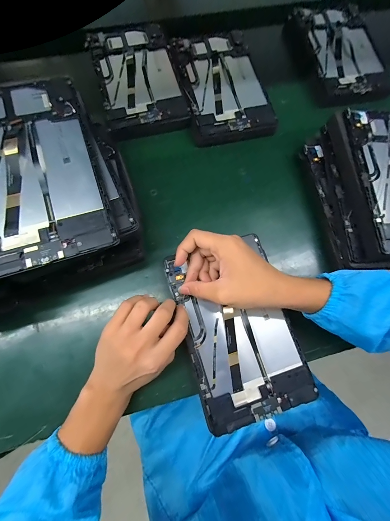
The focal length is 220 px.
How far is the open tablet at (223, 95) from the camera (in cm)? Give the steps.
Endpoints: (205, 35), (233, 142)
Actual size: about 21.3 cm
Apparent size = sqrt((233 - 205)^2 + (142 - 35)^2) = 111 px
Distance from the camera = focal length * actual size / apparent size = 220 * 21.3 / 111 = 42.2 cm
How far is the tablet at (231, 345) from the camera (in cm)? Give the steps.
Endpoints: (171, 256), (221, 436)
Actual size: about 26.5 cm
Apparent size = sqrt((221 - 171)^2 + (436 - 256)^2) = 187 px
Distance from the camera = focal length * actual size / apparent size = 220 * 26.5 / 187 = 31.2 cm
